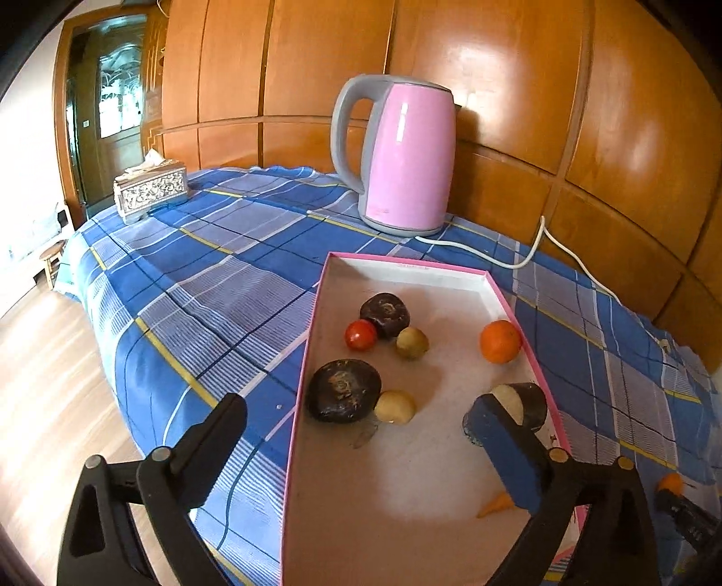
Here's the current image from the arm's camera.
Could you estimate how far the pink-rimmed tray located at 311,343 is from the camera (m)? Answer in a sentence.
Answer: From the viewpoint of this photo, the pink-rimmed tray located at 311,343 is 0.204 m away.
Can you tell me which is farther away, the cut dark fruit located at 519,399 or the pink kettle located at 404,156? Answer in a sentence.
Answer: Out of the cut dark fruit located at 519,399 and the pink kettle located at 404,156, the one further from the camera is the pink kettle.
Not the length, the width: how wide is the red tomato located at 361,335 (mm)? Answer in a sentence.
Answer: The width across the red tomato located at 361,335 works out to 26 mm.
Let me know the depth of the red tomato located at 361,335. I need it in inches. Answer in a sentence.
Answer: The red tomato located at 361,335 sits 8.6 in from the camera.
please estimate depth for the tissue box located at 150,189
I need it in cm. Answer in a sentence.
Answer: The estimated depth of the tissue box located at 150,189 from the camera is 41.3 cm.
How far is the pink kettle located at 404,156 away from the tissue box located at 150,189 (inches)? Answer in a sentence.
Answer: Taking depth into account, the pink kettle located at 404,156 and the tissue box located at 150,189 are 19.9 in apart.
